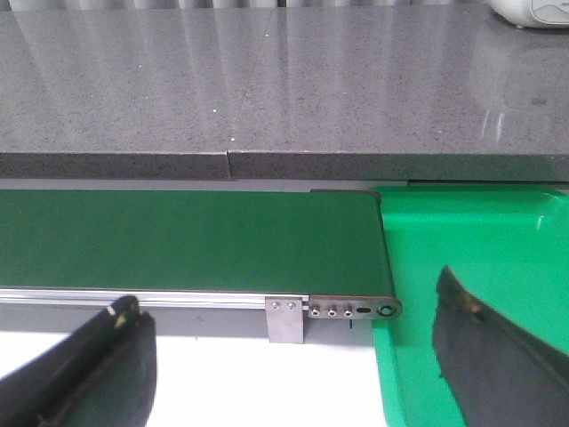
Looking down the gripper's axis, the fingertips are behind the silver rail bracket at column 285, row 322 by 9.6in.
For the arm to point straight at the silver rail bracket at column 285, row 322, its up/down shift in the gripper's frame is 6.9in down.
